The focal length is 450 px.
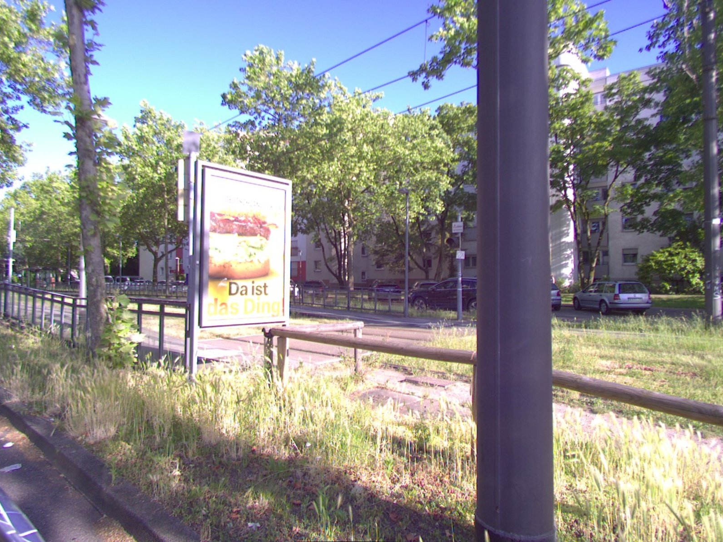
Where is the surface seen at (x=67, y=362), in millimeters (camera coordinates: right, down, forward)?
(-4720, 1420, 7105)

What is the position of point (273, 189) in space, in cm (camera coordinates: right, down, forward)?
(-120, -108, 609)

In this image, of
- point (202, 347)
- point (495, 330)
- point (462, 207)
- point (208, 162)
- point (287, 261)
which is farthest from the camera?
point (462, 207)

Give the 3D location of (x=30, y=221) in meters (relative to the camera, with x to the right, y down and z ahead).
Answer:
(-33.98, -4.93, 45.34)

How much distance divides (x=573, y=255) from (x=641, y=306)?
19.9 m

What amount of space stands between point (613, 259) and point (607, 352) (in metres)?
35.1

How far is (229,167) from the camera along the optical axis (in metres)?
5.60

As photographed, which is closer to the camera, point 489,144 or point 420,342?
point 489,144

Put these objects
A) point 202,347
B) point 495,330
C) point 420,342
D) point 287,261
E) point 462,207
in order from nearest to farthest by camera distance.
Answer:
point 287,261
point 202,347
point 420,342
point 495,330
point 462,207

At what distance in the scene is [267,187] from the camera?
6.00 m

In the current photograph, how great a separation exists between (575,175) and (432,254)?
1854 cm

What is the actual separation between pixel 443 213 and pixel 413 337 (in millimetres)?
24273

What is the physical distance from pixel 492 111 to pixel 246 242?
13.9 feet

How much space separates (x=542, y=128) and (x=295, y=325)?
148 inches

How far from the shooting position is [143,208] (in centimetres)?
3749

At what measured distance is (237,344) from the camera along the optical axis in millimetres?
9586

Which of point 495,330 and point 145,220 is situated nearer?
point 495,330

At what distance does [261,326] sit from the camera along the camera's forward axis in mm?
5854

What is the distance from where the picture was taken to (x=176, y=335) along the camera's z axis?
34.9ft

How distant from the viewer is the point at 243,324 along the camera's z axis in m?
5.68

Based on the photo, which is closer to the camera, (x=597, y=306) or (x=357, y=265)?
(x=597, y=306)

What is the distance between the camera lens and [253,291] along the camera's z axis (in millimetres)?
5814

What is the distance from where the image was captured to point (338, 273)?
51101 millimetres
